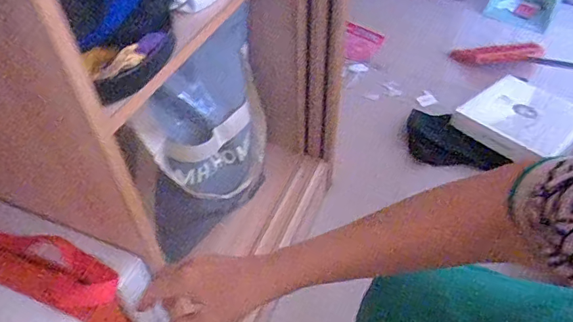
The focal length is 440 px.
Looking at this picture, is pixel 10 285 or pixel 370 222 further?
pixel 10 285

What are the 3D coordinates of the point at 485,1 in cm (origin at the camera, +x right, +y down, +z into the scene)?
(87.0, -69.8, 187.1)

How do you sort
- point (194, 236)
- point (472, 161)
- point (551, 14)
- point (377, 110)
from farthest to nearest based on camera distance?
point (551, 14)
point (377, 110)
point (472, 161)
point (194, 236)

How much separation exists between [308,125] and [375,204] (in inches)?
15.70

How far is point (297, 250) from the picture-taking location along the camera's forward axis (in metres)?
0.41

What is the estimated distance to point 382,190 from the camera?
1351 mm

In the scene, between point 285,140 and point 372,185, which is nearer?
point 285,140

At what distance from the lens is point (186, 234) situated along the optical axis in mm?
798

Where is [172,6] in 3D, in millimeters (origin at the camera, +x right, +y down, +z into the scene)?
(-154, -210, 587)

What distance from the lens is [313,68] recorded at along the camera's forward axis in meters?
0.98

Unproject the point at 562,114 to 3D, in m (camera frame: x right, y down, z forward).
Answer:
(0.844, -0.145, 1.325)

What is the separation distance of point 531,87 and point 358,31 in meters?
0.63

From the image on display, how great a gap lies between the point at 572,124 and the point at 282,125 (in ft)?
2.72

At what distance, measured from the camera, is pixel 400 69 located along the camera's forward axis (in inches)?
63.05

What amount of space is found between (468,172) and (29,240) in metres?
1.11

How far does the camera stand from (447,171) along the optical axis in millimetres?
1300

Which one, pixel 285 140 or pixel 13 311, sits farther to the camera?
pixel 285 140

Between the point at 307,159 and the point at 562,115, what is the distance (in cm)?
81.0

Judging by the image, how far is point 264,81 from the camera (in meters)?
1.01

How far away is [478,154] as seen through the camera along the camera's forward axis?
4.141 feet

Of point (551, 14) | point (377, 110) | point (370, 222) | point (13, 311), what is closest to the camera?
point (370, 222)

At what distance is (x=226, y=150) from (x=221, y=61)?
0.16 metres

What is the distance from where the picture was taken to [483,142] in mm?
1247
